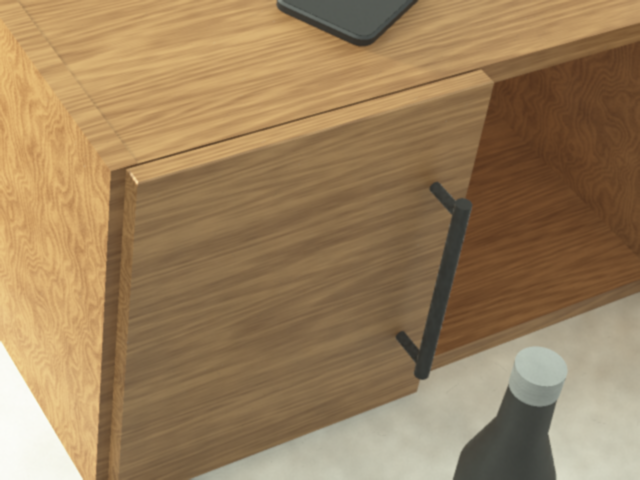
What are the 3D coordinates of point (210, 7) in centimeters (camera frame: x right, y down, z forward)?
(-6.9, -14.6, 101.6)

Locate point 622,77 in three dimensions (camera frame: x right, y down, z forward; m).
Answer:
(0.236, -0.127, 1.266)

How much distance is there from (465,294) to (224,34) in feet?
1.156

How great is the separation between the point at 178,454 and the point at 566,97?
0.470m

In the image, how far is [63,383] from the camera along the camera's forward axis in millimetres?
1077

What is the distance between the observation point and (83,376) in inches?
40.76

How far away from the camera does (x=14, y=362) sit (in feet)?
3.823

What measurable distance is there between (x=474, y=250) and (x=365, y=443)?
215mm

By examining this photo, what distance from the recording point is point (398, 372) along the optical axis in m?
1.161

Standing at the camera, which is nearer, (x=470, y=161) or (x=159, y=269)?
(x=159, y=269)

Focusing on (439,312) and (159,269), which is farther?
(439,312)

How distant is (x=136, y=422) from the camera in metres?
1.032

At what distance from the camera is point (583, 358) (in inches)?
48.95

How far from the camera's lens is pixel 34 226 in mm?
1036

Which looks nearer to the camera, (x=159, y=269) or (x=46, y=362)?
(x=159, y=269)

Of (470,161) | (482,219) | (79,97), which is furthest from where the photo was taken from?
(482,219)

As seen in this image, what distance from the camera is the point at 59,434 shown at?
111.8 centimetres

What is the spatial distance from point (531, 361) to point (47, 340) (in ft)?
1.132

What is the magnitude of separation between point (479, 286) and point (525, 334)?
0.169 ft

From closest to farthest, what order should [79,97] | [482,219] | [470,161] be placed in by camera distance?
[79,97]
[470,161]
[482,219]

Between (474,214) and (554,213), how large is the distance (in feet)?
0.225

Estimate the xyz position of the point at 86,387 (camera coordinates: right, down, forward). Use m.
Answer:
(-0.149, 0.094, 1.036)

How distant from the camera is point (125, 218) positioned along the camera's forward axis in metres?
0.918
